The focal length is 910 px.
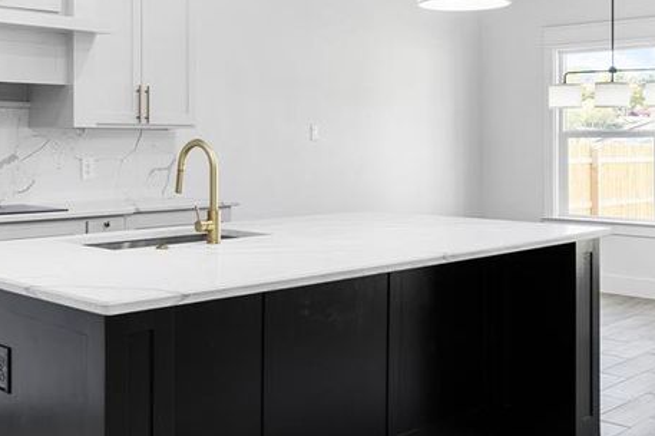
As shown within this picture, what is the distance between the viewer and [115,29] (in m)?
4.57

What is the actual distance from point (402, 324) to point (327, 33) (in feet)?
11.3

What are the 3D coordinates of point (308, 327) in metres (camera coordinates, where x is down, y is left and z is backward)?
(0.34, 0.06, -2.90)

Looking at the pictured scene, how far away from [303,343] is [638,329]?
3.65 metres

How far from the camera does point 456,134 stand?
7.60m

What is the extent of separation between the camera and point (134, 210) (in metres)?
4.46

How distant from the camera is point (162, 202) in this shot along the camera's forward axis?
4794mm

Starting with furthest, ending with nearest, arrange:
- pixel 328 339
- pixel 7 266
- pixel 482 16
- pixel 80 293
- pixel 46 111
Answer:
pixel 482 16
pixel 46 111
pixel 328 339
pixel 7 266
pixel 80 293

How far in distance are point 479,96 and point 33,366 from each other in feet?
20.2

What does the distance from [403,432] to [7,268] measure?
159 centimetres

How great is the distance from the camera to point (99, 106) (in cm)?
453

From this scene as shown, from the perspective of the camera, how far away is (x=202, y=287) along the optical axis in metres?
2.11

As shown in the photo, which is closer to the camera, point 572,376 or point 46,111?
point 572,376

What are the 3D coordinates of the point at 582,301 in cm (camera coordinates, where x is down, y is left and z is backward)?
(31, -95, -353)

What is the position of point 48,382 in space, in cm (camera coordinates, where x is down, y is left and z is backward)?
(39, 67, -217)

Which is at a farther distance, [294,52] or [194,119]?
[294,52]

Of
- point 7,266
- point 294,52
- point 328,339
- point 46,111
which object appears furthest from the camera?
point 294,52

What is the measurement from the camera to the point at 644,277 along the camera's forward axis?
279 inches

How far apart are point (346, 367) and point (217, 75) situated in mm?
2960

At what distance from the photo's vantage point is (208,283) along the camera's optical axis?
2.15 meters

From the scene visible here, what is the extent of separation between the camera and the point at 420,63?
7.15m

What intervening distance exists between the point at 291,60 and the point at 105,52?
5.74 feet

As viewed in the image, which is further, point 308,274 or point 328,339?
point 328,339
